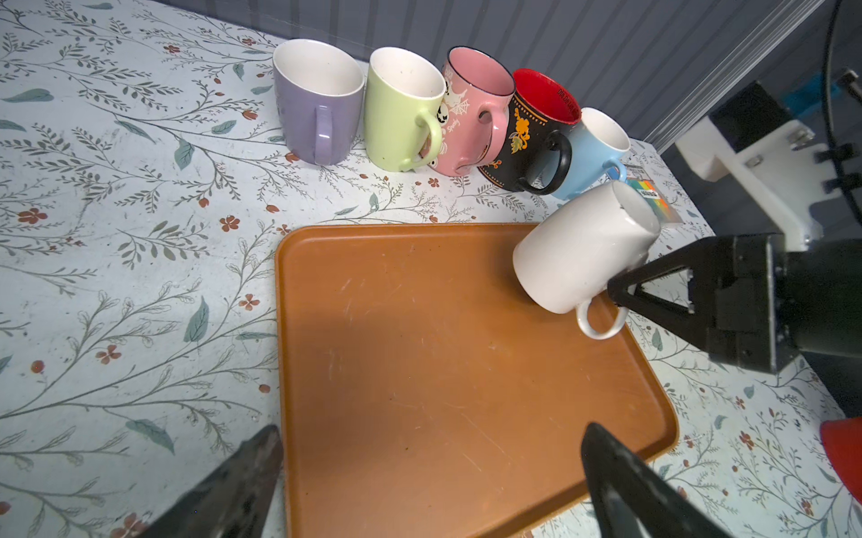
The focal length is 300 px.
how far left or right do the fingers have to go to be in line with the white mug at pixel x=574, y=252
A rough figure will do. -> right 5 inches
How far am I from the orange tray at pixel x=419, y=372, measured at the fingertips? A rough figure will do. -> 7 inches
how far do the fingers have to go forward to get to the white mug at pixel x=574, y=252
A rough figure will do. -> 7 inches
